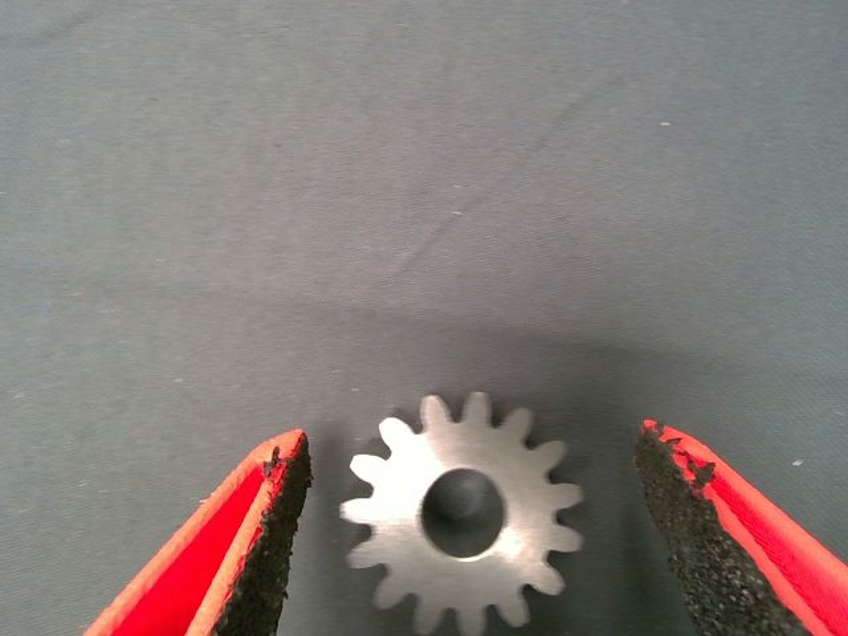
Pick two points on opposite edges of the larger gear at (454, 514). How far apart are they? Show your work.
Real size ~ 3.9 cm
Edge pixels: (341, 514), (555, 514)
Size in the image = 555 - 341 = 214 px
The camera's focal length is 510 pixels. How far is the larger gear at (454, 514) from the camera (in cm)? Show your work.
Depth = focal length * real size / size in the image = 510 * 3.9 / 214 = 9.3 cm
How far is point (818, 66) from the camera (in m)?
0.122
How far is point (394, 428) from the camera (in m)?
0.096
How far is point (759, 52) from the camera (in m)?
0.122
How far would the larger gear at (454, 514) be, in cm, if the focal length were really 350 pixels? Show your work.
Depth = focal length * real size / size in the image = 350 * 3.9 / 214 = 6.4 cm
